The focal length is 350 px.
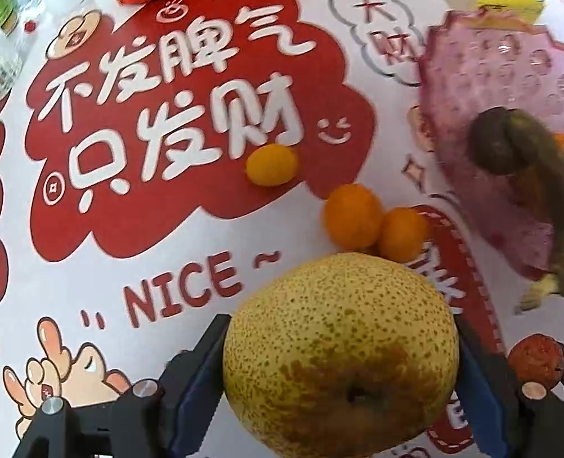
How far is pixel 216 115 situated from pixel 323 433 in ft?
0.846

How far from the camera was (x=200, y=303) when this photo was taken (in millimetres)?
244

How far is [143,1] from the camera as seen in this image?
303mm

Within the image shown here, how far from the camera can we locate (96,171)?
0.870ft

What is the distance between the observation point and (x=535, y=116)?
27.9 cm

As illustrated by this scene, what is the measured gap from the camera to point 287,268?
251 mm

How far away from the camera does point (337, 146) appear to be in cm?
27.3

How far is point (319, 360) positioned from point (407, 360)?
0.021 m

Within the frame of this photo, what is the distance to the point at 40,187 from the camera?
262 mm

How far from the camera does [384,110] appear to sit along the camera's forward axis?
28.2 centimetres

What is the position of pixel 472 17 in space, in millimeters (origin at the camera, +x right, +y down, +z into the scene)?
(164, -195, 236)

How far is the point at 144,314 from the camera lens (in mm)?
241

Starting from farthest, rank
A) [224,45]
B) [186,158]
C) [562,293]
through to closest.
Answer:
[224,45] → [186,158] → [562,293]

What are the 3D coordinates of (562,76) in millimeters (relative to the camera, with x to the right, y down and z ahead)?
(291, -168, 252)

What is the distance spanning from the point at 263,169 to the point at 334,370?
18.7cm

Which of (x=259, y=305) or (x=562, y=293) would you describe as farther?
(x=562, y=293)

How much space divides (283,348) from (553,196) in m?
0.223

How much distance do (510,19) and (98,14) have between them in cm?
44.9

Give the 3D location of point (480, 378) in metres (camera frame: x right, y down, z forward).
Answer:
(0.050, 0.039, 0.072)

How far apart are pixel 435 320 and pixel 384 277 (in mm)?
18

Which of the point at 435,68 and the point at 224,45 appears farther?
the point at 224,45

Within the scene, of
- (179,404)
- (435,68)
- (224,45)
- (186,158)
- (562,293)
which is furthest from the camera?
(224,45)

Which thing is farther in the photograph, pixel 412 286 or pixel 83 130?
pixel 83 130
